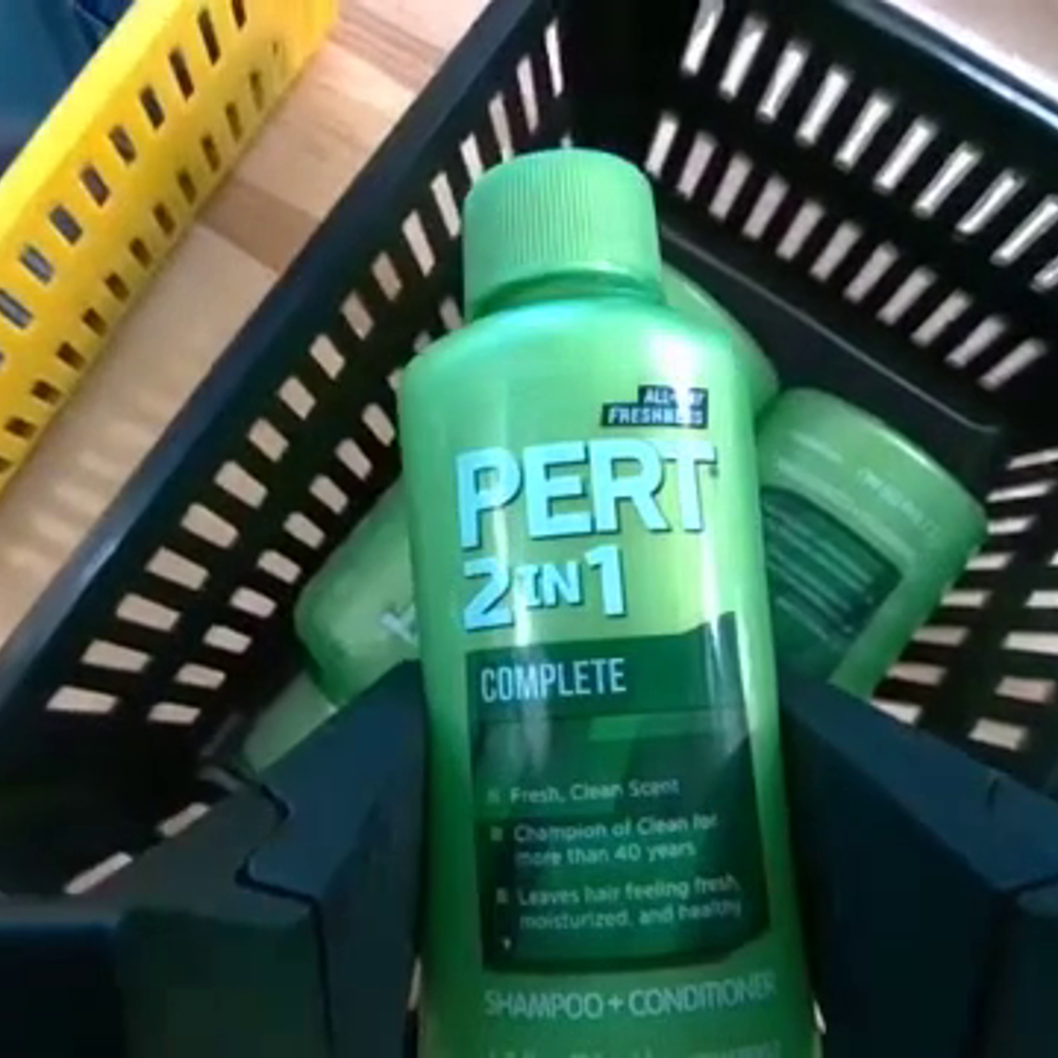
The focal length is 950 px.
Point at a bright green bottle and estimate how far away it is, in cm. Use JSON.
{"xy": [609, 886], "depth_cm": 8.2}
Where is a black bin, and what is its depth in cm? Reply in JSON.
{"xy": [977, 274], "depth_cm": 14.7}
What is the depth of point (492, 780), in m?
0.087
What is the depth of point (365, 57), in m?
0.182
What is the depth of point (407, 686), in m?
0.096
